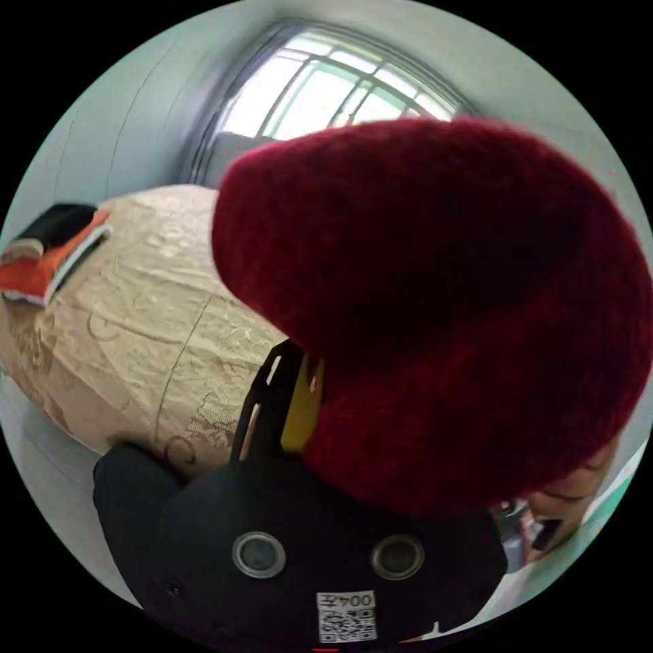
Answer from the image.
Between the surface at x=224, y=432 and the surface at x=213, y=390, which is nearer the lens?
The surface at x=224, y=432
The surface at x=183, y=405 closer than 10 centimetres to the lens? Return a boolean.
False
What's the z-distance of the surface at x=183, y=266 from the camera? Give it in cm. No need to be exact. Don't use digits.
Forty-three centimetres
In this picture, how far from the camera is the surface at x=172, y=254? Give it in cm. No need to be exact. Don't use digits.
Forty-five centimetres
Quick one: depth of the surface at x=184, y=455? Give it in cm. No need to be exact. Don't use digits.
Nineteen centimetres
